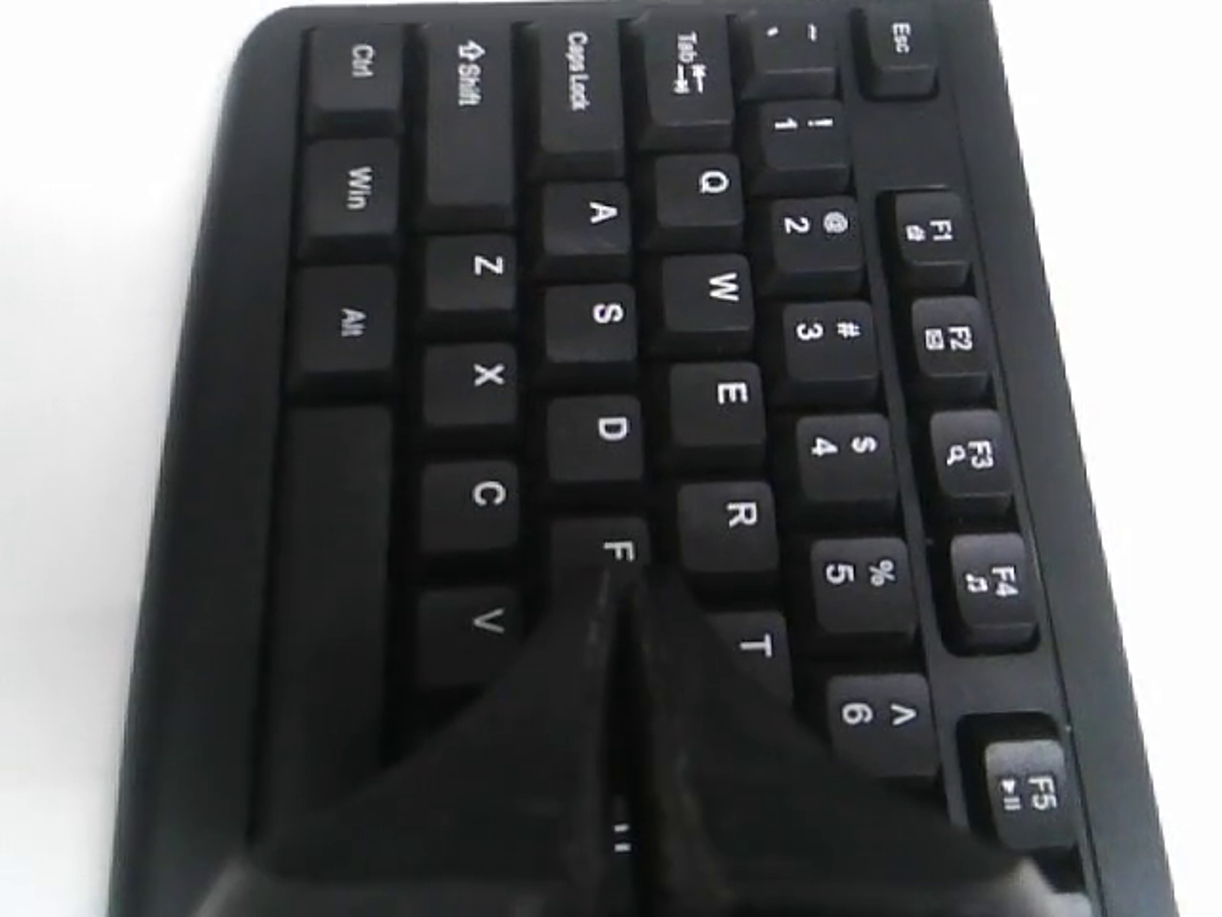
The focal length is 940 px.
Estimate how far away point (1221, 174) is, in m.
0.191
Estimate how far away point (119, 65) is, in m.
0.183
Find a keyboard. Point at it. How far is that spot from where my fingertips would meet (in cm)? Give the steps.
Where the fingertips would meet: at (621, 683), depth ≈ 12.0 cm
Keyboard: at (480, 287), depth ≈ 15.1 cm
Forward = object depth − fingertip depth = 15.1 − 12.0 = 3.1 cm
Right of the fingertips ≈ -2.2 cm
Down from the fingertips ≈ -5.5 cm
Total distance = √(forward² + right² + down²) = √(3.1² + (-2.2)² + (-5.5)²) = 6.7 cm
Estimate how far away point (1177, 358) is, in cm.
17.7
